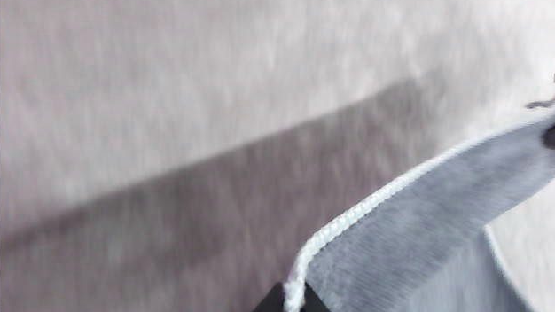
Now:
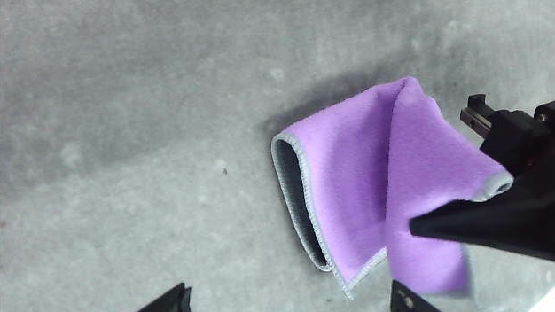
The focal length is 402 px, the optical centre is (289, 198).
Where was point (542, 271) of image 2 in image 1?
out of view
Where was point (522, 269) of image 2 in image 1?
out of view
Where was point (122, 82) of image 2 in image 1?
out of view
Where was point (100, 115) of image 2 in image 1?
out of view
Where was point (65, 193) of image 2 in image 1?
out of view
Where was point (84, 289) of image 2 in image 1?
out of view
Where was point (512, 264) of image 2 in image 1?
out of view
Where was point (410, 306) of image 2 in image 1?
on the gripper
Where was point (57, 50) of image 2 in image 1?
out of view
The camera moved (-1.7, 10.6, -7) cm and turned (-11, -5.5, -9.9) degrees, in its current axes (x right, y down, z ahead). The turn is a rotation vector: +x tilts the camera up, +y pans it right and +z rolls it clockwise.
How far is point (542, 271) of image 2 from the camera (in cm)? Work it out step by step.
In image 1: out of view, so can't triangulate
Estimated depth ≈ 44.2 cm
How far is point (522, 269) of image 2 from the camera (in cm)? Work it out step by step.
In image 1: out of view, so can't triangulate
Estimated depth ≈ 42.1 cm
